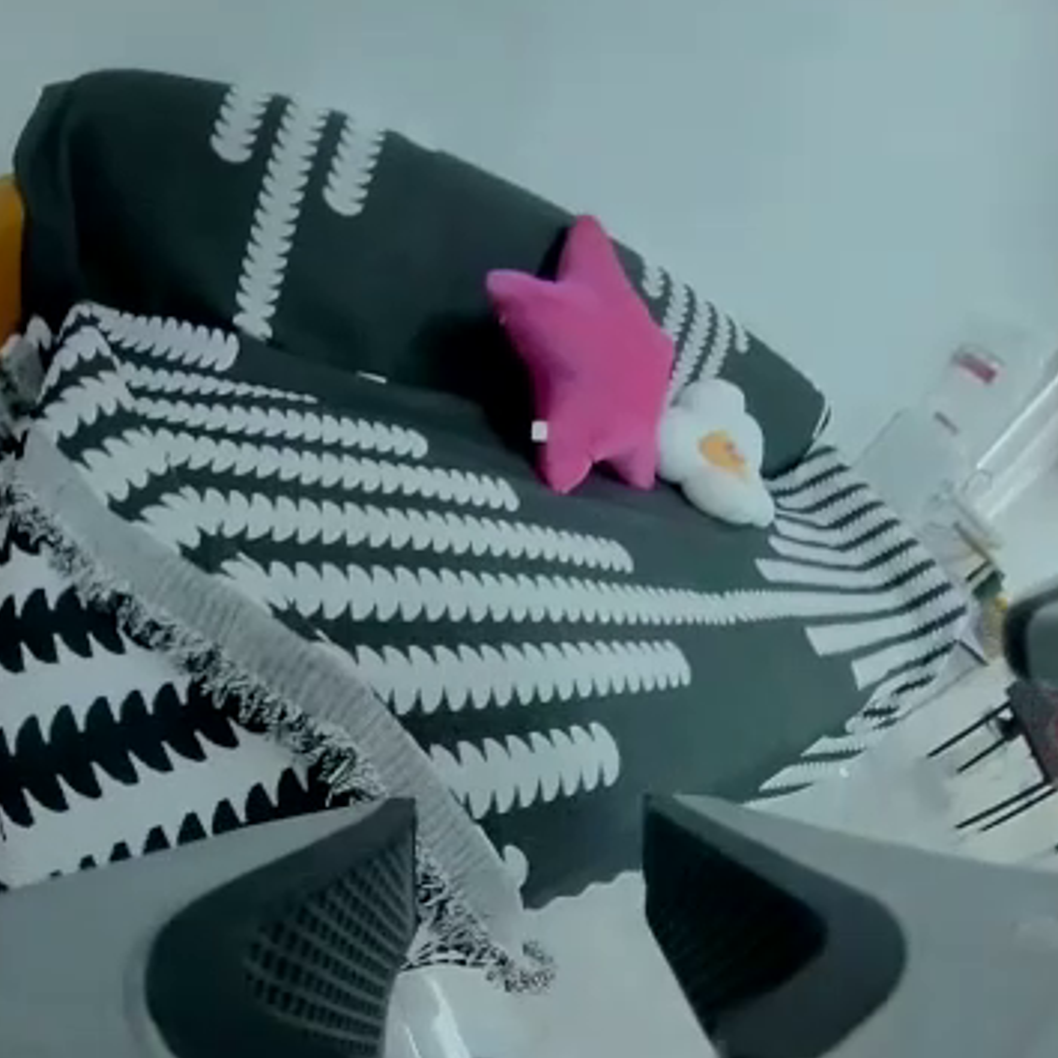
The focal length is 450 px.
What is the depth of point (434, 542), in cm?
35.7
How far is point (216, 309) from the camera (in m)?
0.379
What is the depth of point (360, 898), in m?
0.085
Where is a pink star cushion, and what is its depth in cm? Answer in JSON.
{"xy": [590, 345], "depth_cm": 49.0}
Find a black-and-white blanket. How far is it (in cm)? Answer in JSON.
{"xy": [189, 584], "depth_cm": 20.3}
